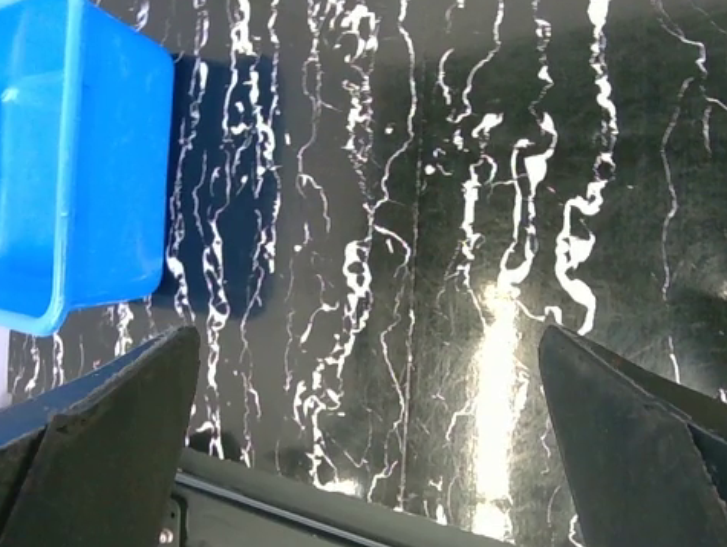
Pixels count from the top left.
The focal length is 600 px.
Question: What's the range from the camera to the spot at <435, 213>? Answer in millimetres. Format: JSON
Answer: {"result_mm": 440}

Question: Can you tell me which is farther away, the spot at <554, 181> or the spot at <218, 379>? Format: JSON
Answer: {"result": "spot at <218, 379>"}

Question: What's the as-the-crow-flies distance from the spot at <83, 488> to the spot at <378, 239>? Answer in millimetres. Format: JSON
Answer: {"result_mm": 382}

Question: Which is nearer to us in this shot, the spot at <332, 343> or the spot at <83, 488>? Format: JSON
Answer: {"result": "spot at <83, 488>"}

Question: How far from the camera would you say the spot at <320, 431> is? Answer in millimetres. Format: JSON
Answer: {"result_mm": 496}

Question: How far away does the spot at <378, 239> sit from the point where this was shot? Answer in millimetres. Format: JSON
Answer: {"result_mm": 466}

